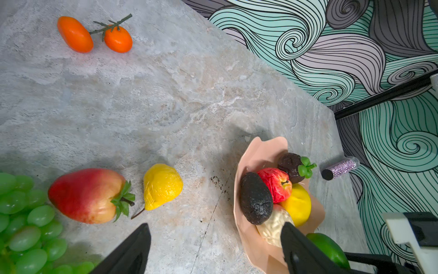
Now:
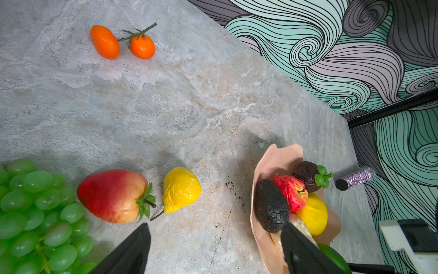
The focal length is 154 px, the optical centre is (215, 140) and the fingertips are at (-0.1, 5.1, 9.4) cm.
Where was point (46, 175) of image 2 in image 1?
[8, 178]
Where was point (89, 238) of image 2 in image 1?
[62, 240]
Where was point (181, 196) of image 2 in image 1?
[161, 193]
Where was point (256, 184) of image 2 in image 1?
[240, 178]
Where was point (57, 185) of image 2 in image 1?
[22, 187]
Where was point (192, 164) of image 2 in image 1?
[175, 160]
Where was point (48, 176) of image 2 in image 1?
[10, 179]
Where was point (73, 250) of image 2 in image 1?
[42, 254]
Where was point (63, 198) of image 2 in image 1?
[30, 200]
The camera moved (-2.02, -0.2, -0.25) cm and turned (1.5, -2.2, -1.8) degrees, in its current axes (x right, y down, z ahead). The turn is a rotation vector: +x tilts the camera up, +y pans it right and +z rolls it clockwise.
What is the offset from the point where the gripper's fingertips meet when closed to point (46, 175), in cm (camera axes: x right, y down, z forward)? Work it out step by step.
In image 1: (8, 178)
Lens distortion: small
Without the rotation = (8, 178) rotated by (-1.5, 2.2, 1.8) degrees = (22, 174)
Shift in x = 22 − 46 = -24 px
Pixels from centre = 22 − 215 = -193 px
Depth = (focal length × move right − pixels from centre × move ahead) ÷ shift = (154 × (-2.02) − (-193) × (-0.25)) ÷ (-24) = (-311.08 − 48.25) ÷ (-24) = -359.33 ÷ (-24) = 15.0 cm
Right of the camera ≈ -16.6 cm
Down from the camera ≈ 3.1 cm
Offset = (right, down, depth) − fingertips = (-16.6, 3.1, 15.0) − (-0.1, 5.1, 9.4) = (-16.5, -2.0, 5.6) cm
If I closed now, would that point be between the fingertips? no
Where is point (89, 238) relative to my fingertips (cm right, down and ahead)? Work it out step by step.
In image 1: (62, 240)
Lens distortion: small
Without the rotation = (62, 240) rotated by (-1.5, 2.2, 1.8) degrees = (68, 237)
Shift in x = 68 − 89 = -21 px
Pixels from centre = 68 − 215 = -147 px
Depth = (focal length × move right − pixels from centre × move ahead) ÷ shift = (154 × (-2.02) − (-147) × (-0.25)) ÷ (-21) = (-311.08 − 36.75) ÷ (-21) = -347.83 ÷ (-21) = 16.6 cm
Right of the camera ≈ -13.7 cm
Down from the camera ≈ 9.8 cm
Offset = (right, down, depth) − fingertips = (-13.7, 9.8, 16.6) − (-0.1, 5.1, 9.4) = (-13.6, 4.7, 7.2) cm
If I closed now, would that point be between the fingertips? no
